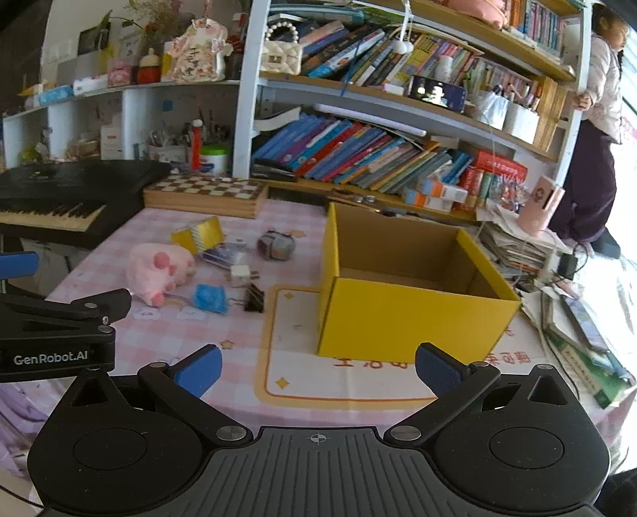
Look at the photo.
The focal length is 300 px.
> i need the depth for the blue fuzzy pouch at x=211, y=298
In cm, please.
That's 37.3 cm.
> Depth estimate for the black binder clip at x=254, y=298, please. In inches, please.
It's roughly 15.9 in from the lens.
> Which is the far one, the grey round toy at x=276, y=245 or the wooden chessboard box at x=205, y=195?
The farther one is the wooden chessboard box.
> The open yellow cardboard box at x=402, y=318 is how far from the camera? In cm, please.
The camera is 31.3 cm from the open yellow cardboard box at x=402, y=318.
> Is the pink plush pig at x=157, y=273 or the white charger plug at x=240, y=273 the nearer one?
The pink plush pig is closer to the camera.
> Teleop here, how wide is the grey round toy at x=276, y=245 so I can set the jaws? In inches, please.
My estimate is 2.5 in.
